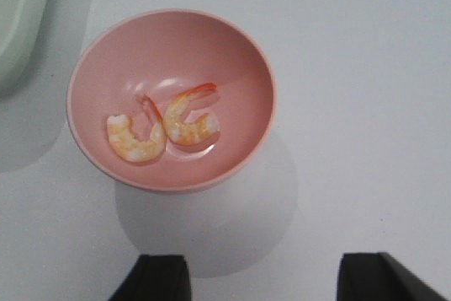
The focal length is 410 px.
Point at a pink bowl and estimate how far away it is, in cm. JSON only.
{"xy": [159, 54], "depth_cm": 30.9}
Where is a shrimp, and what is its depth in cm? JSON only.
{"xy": [133, 149], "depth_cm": 29.7}
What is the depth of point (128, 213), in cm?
30.5
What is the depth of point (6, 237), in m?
0.294
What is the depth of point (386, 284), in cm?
9.5
